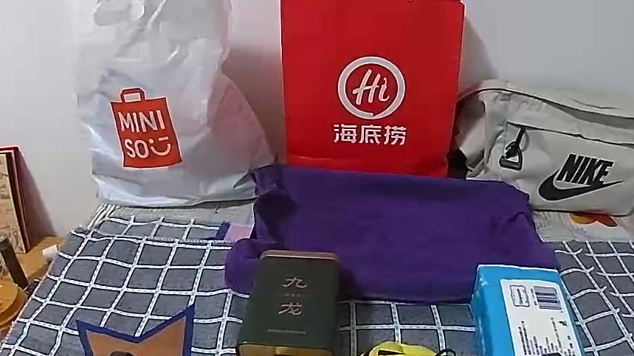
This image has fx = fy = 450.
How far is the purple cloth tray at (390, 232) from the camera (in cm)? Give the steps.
Actual span ≈ 35.0 cm
Edge pixels: (251, 229), (546, 243)
Span in pixels = √((546 - 251)² + (243 - 229)²) = 295 px
Distance = focal length · actual span / span in pixels = 450 · 35.0 / 295 = 53.4 cm
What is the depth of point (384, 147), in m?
0.607
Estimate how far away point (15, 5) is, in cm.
57.1
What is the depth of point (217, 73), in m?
0.491
